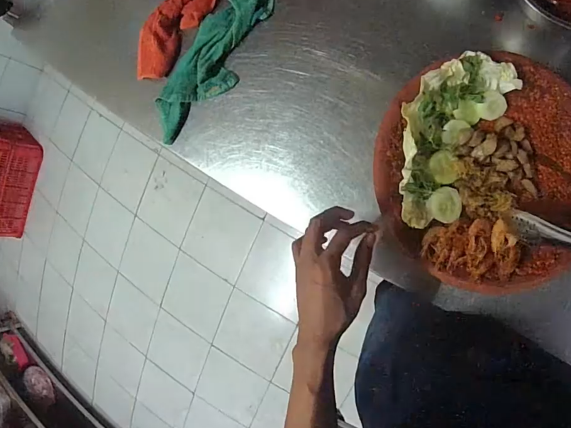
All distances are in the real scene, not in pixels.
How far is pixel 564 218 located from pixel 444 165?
18.8 centimetres

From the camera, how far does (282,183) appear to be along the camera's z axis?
0.587 metres

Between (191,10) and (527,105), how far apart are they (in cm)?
59.4

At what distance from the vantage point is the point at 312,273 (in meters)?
0.406

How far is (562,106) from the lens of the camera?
0.418 m

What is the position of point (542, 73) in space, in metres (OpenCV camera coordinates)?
(0.345, -0.201, 0.423)

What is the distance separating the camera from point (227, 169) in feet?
2.025

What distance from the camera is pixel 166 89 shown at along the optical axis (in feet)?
2.120

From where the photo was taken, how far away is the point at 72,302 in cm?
186.4

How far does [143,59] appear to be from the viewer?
2.155 ft

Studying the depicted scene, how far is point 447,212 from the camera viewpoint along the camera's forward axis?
0.470m

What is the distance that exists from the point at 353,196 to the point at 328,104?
145 mm

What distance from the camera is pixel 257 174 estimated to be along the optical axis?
600 mm

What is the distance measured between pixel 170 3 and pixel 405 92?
1.576 feet

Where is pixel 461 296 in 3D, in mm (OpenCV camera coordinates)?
(243, 119, 496)

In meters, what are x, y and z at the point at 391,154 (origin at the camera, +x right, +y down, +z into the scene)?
(0.136, -0.078, 0.485)
